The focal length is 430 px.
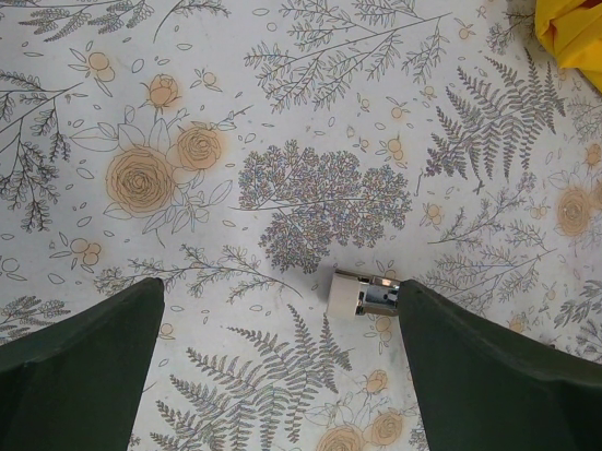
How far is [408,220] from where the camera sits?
32.2 cm

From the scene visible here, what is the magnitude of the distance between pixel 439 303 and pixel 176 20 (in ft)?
0.760

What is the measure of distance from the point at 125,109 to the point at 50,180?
0.059 m

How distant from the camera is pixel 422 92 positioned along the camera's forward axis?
1.054 feet

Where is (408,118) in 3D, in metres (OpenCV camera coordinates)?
(0.079, -0.079, 0.318)

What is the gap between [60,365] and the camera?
0.081 metres

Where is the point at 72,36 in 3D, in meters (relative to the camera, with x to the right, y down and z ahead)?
(-0.129, -0.107, 0.236)

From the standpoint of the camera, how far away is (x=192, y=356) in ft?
0.879

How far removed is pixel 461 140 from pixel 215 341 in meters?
0.239

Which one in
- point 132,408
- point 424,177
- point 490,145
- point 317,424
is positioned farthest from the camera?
point 490,145

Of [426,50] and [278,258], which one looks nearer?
[278,258]

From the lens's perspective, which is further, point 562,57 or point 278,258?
point 562,57

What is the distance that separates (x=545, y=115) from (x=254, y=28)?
0.259 m

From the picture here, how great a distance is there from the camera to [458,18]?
1.083 ft

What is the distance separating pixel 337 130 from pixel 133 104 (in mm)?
133

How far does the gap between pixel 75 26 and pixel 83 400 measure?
0.739 ft

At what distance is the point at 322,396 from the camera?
0.303m

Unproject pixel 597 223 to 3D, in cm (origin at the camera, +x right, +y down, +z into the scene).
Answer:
(27.4, -0.2, 39.6)

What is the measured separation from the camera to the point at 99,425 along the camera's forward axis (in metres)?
0.098

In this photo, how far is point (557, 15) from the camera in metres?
0.321

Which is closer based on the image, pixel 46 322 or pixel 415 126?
pixel 46 322

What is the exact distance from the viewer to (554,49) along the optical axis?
0.336 m

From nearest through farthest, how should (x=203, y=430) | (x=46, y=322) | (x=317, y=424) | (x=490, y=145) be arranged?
(x=46, y=322)
(x=203, y=430)
(x=317, y=424)
(x=490, y=145)
